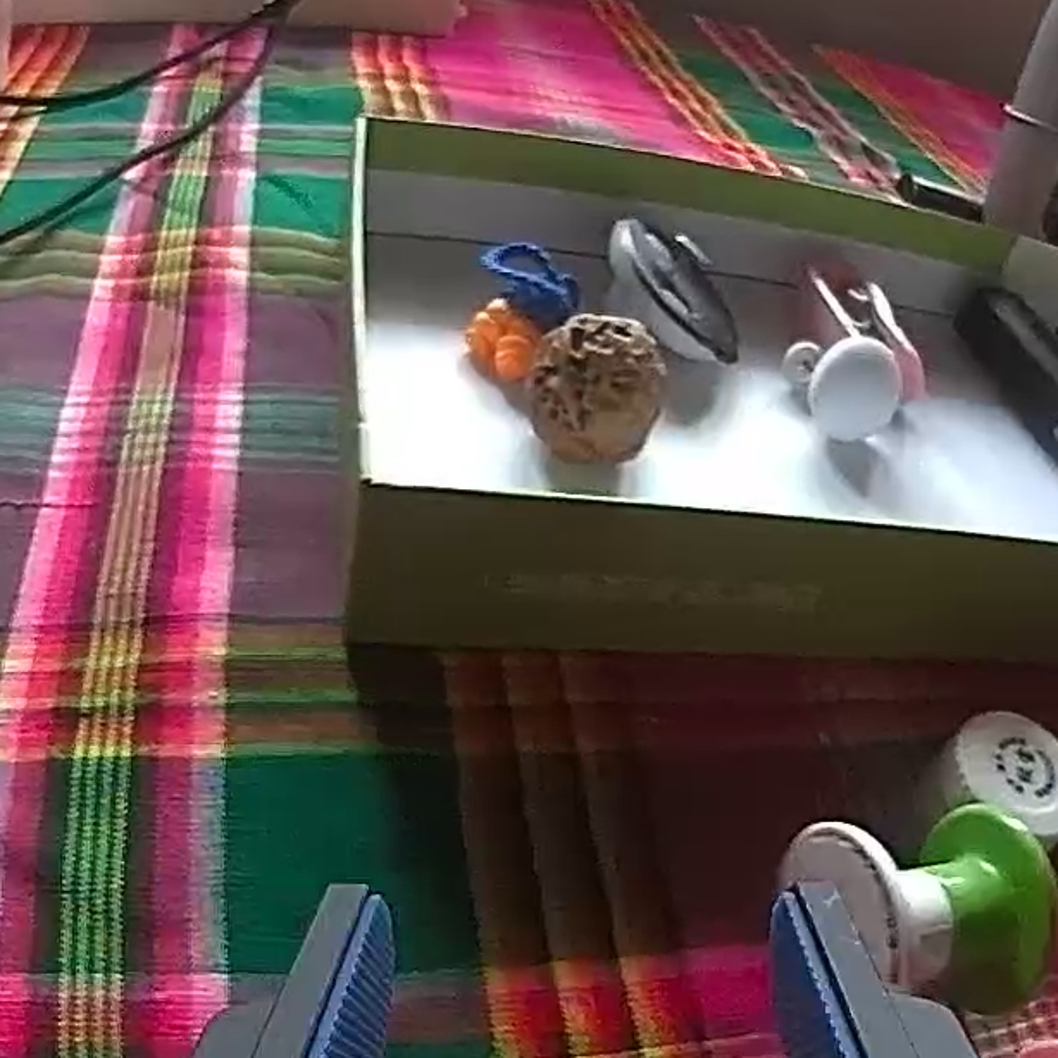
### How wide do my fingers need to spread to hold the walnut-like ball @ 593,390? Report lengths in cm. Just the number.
2.8

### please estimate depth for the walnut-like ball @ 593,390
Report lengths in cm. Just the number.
20.7

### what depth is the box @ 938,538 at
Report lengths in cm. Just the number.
18.0

